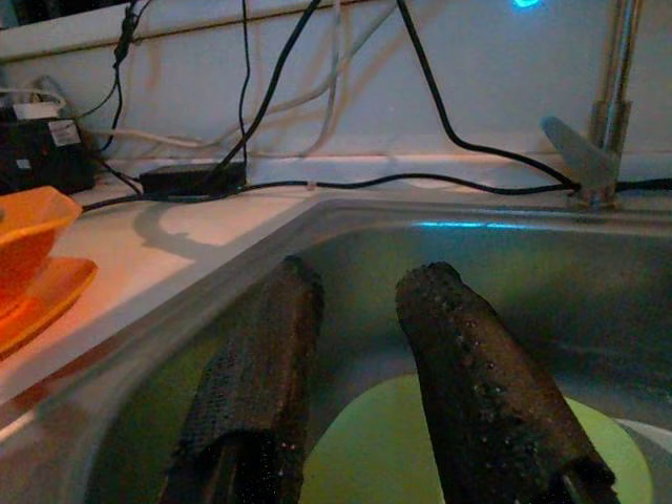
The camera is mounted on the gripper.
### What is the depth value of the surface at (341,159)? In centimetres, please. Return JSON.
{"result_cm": 50.1}

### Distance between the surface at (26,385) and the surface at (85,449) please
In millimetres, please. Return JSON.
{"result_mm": 64}

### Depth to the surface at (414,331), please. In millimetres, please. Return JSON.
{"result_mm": 89}

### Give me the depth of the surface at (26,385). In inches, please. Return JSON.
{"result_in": 8.1}

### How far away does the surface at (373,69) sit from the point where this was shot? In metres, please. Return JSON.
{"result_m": 0.438}

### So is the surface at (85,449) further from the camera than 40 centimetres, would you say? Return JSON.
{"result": false}

